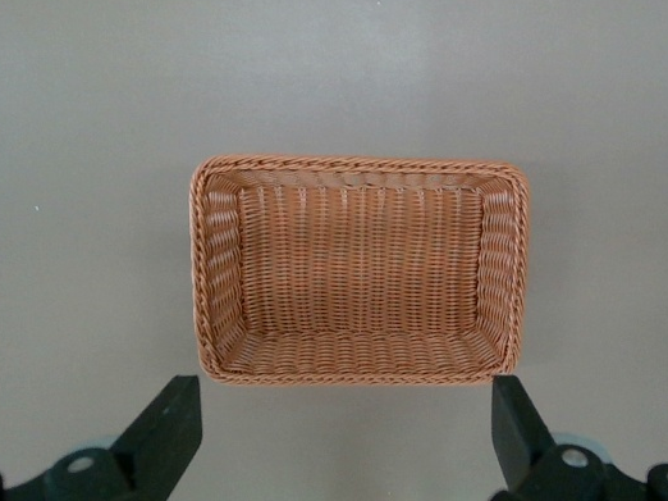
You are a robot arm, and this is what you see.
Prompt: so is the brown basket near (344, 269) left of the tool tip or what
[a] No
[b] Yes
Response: b

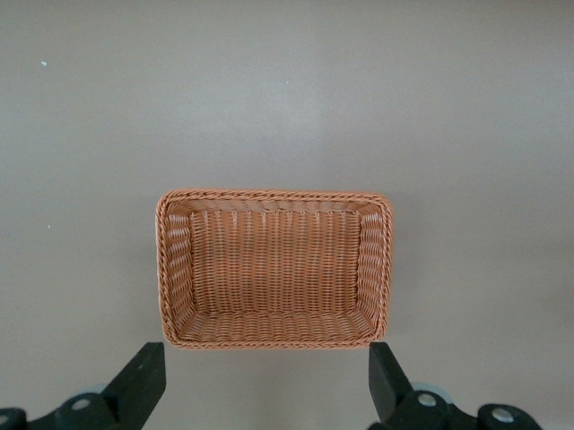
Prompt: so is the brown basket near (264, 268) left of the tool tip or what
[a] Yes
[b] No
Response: a

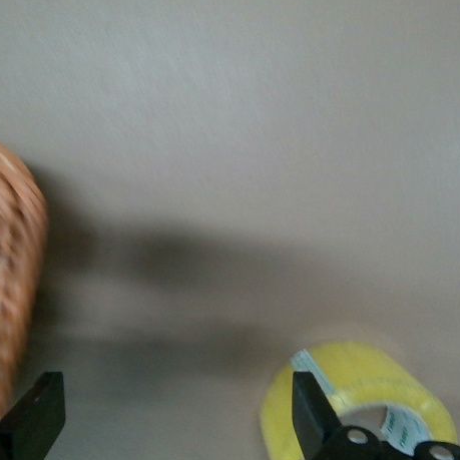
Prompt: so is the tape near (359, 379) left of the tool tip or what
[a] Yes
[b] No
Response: b

